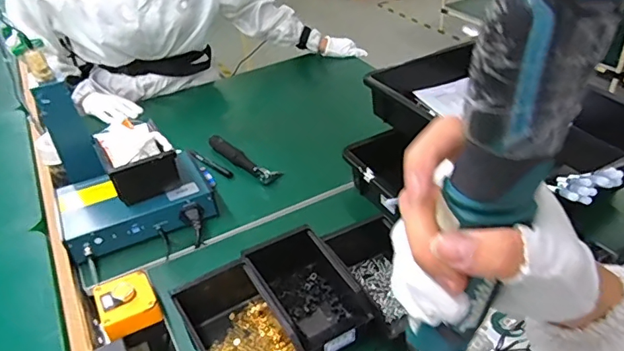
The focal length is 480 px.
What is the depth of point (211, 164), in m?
0.942
